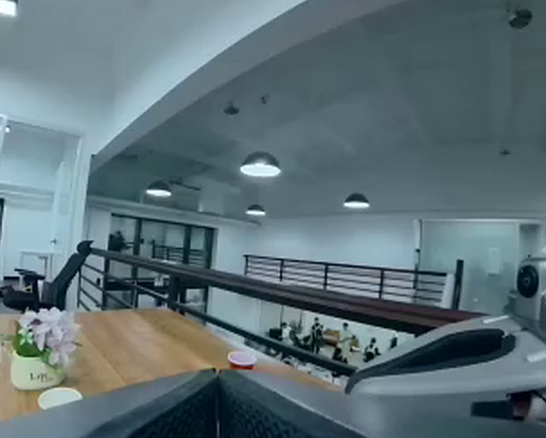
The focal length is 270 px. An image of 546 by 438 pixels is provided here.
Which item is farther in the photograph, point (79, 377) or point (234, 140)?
point (234, 140)

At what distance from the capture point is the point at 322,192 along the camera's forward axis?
252.79 inches

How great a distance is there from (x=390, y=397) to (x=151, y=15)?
3.325m

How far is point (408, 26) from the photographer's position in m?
2.617

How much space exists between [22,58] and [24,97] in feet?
1.674

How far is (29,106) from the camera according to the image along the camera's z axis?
87.00 inches

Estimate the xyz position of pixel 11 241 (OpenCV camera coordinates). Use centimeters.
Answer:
(-465.0, 31.7, 347.3)

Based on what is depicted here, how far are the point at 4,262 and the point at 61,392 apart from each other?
5.340m

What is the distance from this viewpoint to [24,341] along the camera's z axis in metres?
0.356

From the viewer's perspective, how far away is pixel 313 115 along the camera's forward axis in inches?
174.38

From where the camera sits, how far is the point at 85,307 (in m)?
2.837

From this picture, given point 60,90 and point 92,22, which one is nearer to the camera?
point 92,22

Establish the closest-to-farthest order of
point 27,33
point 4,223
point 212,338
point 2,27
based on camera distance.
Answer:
point 212,338
point 2,27
point 27,33
point 4,223

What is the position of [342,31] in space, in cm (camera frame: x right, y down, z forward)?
(83.8, -207.9, 278.7)

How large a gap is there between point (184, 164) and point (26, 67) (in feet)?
13.615

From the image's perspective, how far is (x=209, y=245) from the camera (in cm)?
665.7

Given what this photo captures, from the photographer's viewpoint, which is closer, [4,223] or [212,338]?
[212,338]

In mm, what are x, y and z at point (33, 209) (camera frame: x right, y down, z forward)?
(-4344, -279, 3781)

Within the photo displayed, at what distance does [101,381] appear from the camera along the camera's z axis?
490 mm

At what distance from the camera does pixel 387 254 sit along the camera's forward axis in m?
5.858

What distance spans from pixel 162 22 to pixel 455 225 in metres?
6.040

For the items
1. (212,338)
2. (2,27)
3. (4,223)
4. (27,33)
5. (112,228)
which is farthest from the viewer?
(112,228)

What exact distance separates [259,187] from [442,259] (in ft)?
14.640
